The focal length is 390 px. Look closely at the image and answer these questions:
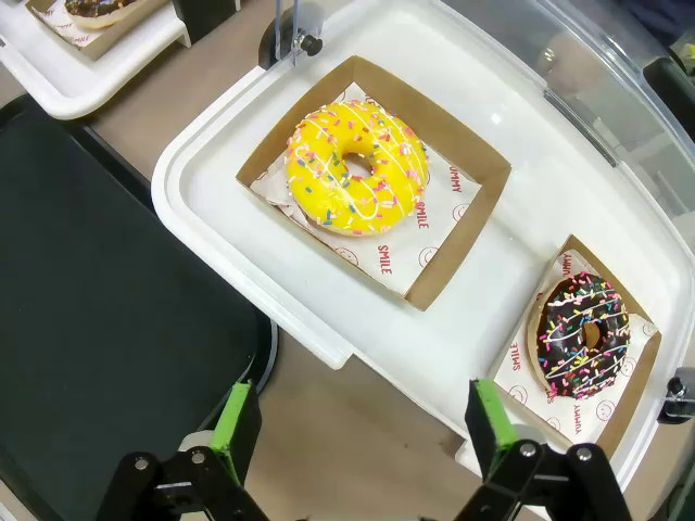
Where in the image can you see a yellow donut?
(353, 167)

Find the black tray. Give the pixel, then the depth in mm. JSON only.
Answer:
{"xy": [98, 271], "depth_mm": 238}

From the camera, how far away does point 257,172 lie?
0.804ft

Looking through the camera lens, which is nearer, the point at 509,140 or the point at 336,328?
the point at 336,328

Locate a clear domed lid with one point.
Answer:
[607,88]

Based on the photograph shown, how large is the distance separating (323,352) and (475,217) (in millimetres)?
136

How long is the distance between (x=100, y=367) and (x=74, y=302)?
5.1 centimetres

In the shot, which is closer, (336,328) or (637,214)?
(336,328)

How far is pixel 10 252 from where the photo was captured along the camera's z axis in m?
0.228

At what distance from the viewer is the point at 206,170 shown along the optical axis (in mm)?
251

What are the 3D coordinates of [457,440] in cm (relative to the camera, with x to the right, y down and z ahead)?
(7.9, 12.3, 25.5)

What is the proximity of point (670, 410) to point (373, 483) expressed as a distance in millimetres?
269

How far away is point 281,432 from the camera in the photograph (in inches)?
9.42

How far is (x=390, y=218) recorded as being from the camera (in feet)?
0.780

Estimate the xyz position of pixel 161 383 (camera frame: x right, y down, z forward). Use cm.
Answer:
(-12.4, 7.6, 23.3)

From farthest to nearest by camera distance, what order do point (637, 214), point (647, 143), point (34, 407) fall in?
point (637, 214), point (647, 143), point (34, 407)

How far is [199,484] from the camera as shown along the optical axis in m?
0.081

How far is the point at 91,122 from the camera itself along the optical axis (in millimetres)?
256

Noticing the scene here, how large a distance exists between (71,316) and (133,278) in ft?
0.193

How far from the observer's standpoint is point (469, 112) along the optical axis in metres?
0.298
